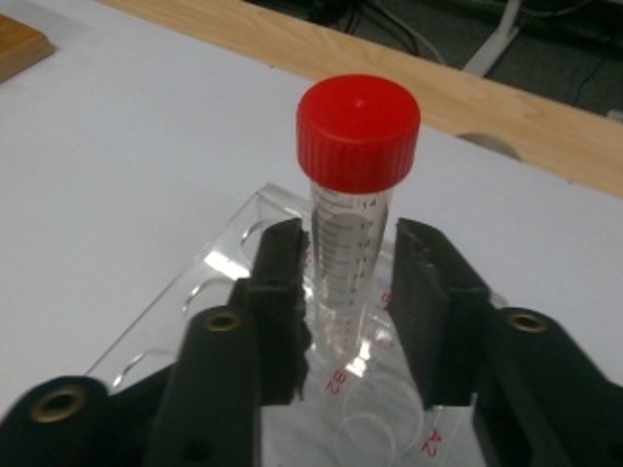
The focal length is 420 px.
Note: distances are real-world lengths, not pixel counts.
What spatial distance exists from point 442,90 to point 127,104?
0.724ft

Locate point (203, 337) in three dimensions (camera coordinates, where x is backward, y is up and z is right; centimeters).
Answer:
(-6.3, -1.6, -1.6)

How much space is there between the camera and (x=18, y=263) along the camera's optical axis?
7.89 inches

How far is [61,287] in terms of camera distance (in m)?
0.193

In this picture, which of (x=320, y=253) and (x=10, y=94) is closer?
(x=320, y=253)

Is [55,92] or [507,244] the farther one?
[55,92]

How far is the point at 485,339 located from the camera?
7.0cm

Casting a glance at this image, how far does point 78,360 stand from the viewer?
0.566 ft

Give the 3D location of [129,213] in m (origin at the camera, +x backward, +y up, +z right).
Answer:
(-0.219, 0.011, -0.095)

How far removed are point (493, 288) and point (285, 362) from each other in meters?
0.147

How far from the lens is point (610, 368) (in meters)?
0.172

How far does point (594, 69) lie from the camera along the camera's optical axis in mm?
1369

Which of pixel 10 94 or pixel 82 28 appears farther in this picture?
pixel 82 28

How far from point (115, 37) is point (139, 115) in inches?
3.95

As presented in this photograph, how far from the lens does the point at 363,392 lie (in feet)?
0.519

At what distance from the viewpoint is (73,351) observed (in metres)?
0.175

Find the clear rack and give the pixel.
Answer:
(217, 283)

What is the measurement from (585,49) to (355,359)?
170.3 centimetres
